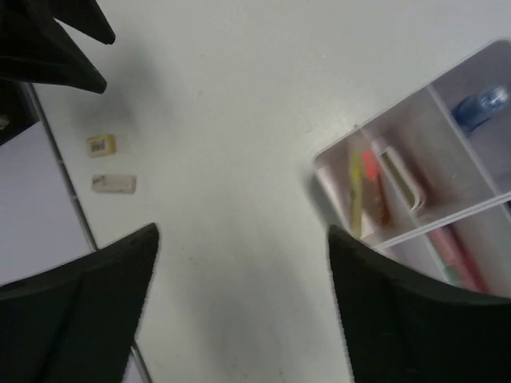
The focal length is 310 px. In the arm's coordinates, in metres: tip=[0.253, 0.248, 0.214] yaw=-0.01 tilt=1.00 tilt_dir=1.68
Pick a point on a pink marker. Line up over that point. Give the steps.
Pink marker: pixel (457, 249)
Where the gripper would land: (285, 230)
Offset right in the picture ≈ 0.167 m
Offset up in the picture ≈ -0.018 m
Picture right, in the arm's axes = (cos(yaw), sin(yaw)) = (cos(-0.01), sin(-0.01)) = (1.000, -0.010)
Picture up, in the arm's axes = (-sin(yaw), cos(yaw)) = (0.010, 1.000)
Move = offset right × picture right + offset up × picture up = 0.167 × (1.000, -0.010) + (-0.018) × (0.010, 1.000) = (0.167, -0.020) m
New position = tip + move = (0.253, 0.248) + (0.167, -0.020) = (0.420, 0.228) m
Distance to move = √(0.167² + (-0.020)²) = 0.168 m
Lined up before moving (within 0.02 m)? 0.168 ≥ 0.02, so no
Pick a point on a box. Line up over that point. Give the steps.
Box: pixel (338, 155)
Where the gripper would land: (285, 230)
Offset right in the picture ≈ 0.055 m
Offset up in the picture ≈ 0.071 m
Picture right, in the arm's axes = (cos(yaw), sin(yaw)) = (cos(-0.01), sin(-0.01)) = (1.000, -0.010)
Picture up, in the arm's axes = (-sin(yaw), cos(yaw)) = (0.010, 1.000)
Move = offset right × picture right + offset up × picture up = 0.055 × (1.000, -0.010) + 0.071 × (0.010, 1.000) = (0.056, 0.070) m
New position = tip + move = (0.253, 0.248) + (0.056, 0.070) = (0.309, 0.318) m
Distance to move = √(0.056² + 0.070²) = 0.090 m
Lined up before moving (within 0.02 m)? 0.090 ≥ 0.02, so no
